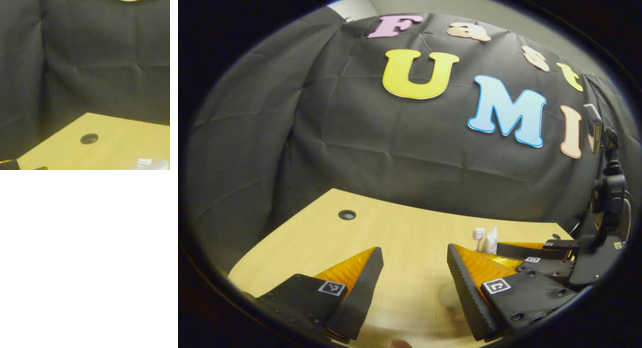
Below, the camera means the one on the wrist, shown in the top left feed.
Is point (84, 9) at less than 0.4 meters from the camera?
no
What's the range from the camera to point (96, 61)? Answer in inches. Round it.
28 inches
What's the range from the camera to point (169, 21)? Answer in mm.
473 millimeters
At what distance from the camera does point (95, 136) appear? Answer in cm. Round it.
53 centimeters
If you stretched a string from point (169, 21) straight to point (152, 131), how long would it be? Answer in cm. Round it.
38 centimeters
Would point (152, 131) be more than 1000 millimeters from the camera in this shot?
no
